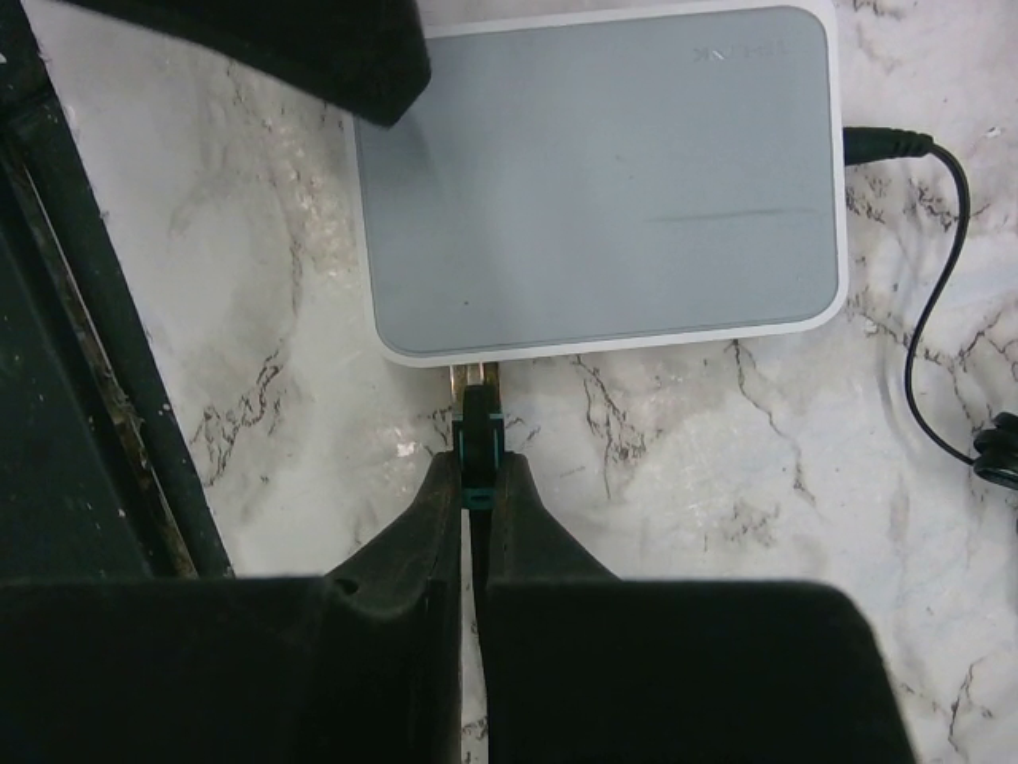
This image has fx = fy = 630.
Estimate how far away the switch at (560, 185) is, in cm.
13.3
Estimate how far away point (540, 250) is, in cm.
13.4
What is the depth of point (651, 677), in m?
0.03
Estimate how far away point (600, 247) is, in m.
0.13
